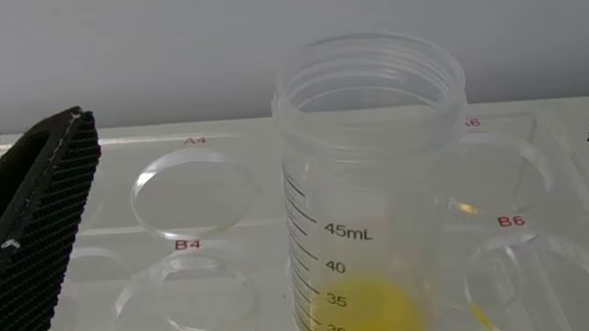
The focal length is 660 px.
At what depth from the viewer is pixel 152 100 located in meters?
0.301

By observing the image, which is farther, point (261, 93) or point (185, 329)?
point (261, 93)

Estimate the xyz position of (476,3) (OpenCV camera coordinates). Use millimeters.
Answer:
(80, -71, 285)

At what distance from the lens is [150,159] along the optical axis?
0.269 metres

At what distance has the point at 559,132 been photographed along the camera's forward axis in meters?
0.282

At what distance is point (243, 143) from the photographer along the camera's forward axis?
27.7cm

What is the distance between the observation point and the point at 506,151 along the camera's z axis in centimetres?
27.4

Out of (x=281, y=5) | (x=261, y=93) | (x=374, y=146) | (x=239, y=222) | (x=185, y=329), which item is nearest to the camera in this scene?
(x=374, y=146)

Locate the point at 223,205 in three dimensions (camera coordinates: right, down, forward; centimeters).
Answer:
(-2.6, 1.5, 24.3)

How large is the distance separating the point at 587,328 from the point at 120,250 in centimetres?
15.6

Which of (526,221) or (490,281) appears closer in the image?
(490,281)

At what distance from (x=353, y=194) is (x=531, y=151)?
19.7cm

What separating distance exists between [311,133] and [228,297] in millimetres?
128

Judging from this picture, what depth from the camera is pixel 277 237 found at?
0.229 meters

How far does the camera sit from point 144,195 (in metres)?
0.250

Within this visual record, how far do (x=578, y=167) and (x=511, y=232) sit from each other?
53mm

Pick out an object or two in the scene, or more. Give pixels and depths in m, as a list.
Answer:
- yellow tube (362, 252): 0.106 m

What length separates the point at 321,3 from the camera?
27.9cm
